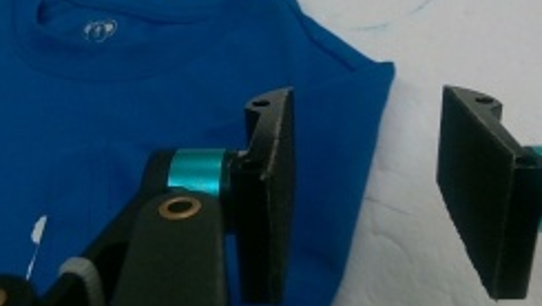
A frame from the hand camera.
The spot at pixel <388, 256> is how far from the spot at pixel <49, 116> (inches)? 5.5 in
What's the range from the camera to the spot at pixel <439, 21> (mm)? 172 mm
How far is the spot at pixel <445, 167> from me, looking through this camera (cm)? 10.8 cm
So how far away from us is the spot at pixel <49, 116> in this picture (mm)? 193 mm
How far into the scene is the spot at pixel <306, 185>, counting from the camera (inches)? 5.7 in
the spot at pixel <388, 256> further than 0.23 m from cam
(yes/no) no
